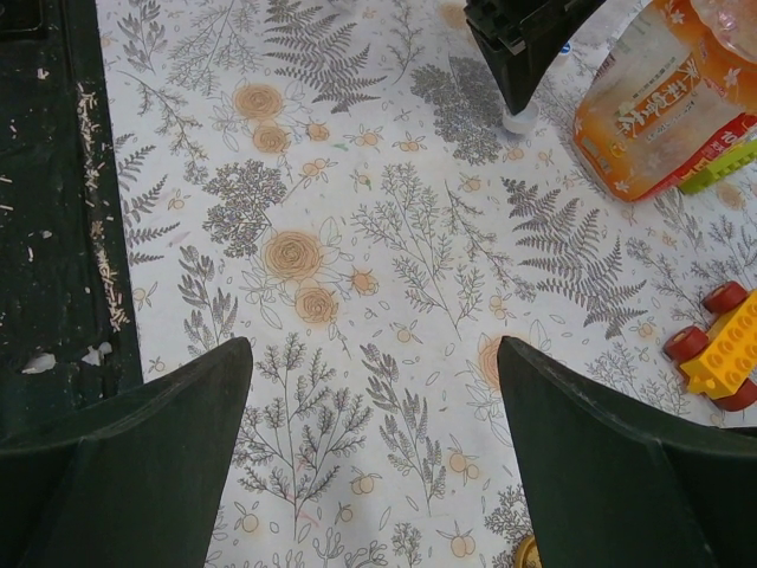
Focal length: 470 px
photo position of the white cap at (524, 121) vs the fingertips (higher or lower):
Higher.
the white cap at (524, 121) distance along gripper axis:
29.2 centimetres.
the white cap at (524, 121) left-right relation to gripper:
Right.
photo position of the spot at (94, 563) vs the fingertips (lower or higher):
Lower.
